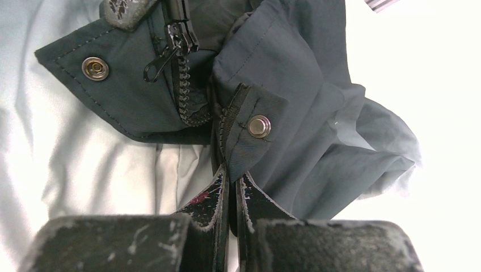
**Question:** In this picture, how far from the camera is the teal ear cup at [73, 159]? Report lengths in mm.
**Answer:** Teal ear cup not visible

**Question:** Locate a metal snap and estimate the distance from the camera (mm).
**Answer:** [259, 126], 110 millimetres

